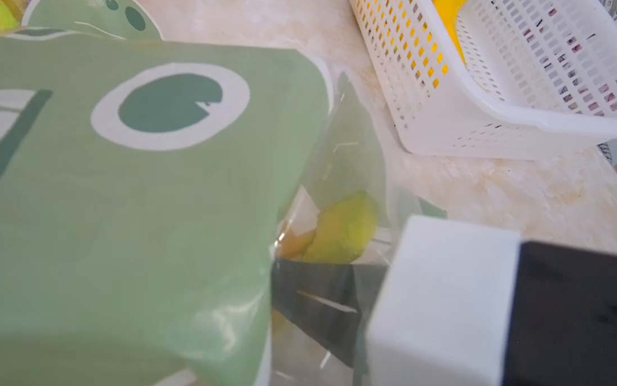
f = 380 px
Work out how far the surface at (300, 21) is from the camera's viewpoint. Give it in cm. 40.6
Which is closer to where the photo was taken from, the surface at (338, 50) or the surface at (196, 14)? surface at (196, 14)
what is distance of the surface at (567, 27) to the camera
Give it in cm. 45.2
From where this photo was taken, how far away is the surface at (605, 33) in cm? 42.7
how far between the surface at (232, 1) and the surface at (300, 21)
Give it in cm. 7.4
Compute the depth of the surface at (232, 1) in camera coordinates. Give it in cm. 37.6
Say the depth of the surface at (509, 214). Give it in cm. 40.2
